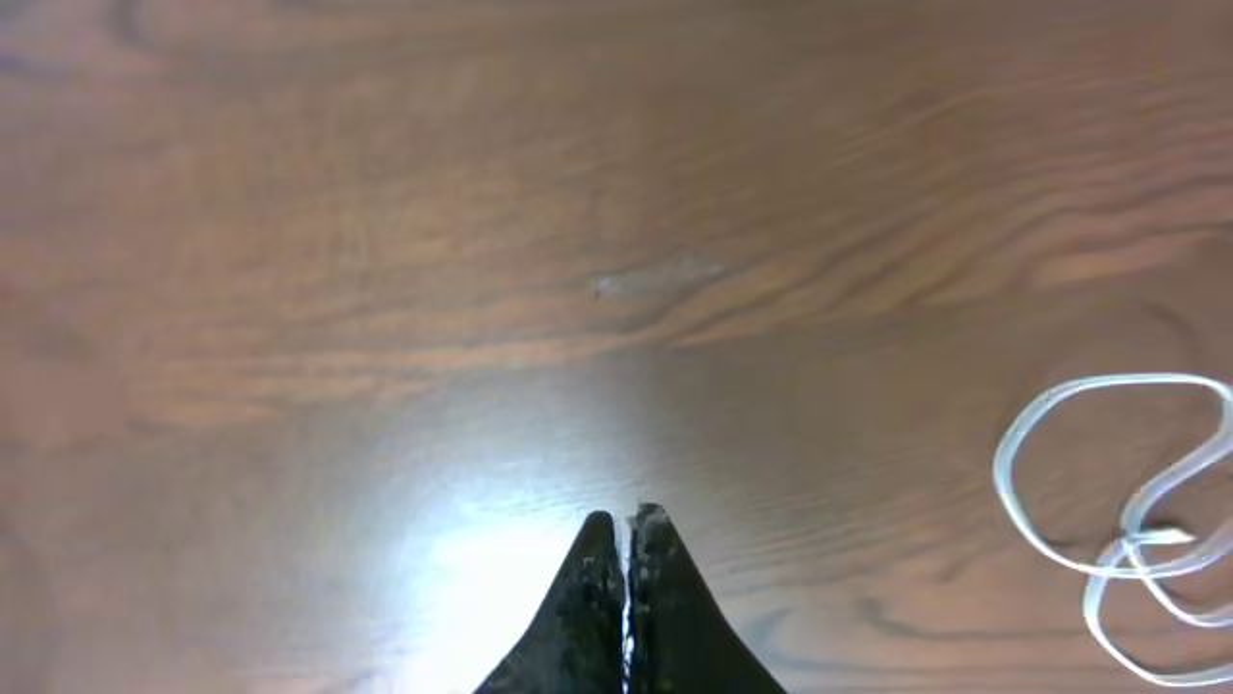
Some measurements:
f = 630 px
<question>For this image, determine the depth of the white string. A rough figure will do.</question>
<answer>It's roughly 398 mm from the lens.</answer>
